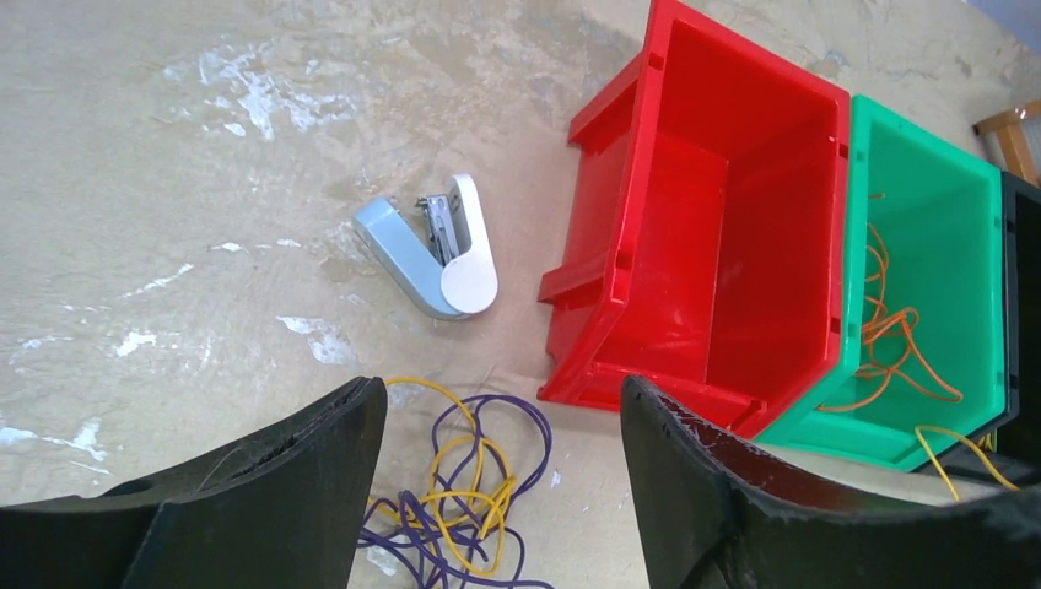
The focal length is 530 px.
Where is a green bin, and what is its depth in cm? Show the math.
Pixel: (934, 217)
Opposite edges: (869, 463), (958, 150)
Size in pixels = √((958 - 869)² + (463 - 150)²) = 325 px
True size ≈ 18.2 cm
Distance from the camera = focal length × true size / size in pixels = 530 × 18.2 / 325 = 29.7 cm
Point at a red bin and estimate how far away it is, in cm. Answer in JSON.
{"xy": [691, 291], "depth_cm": 30.6}
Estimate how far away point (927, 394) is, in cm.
29.6
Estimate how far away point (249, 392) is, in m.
0.218
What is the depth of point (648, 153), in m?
0.212
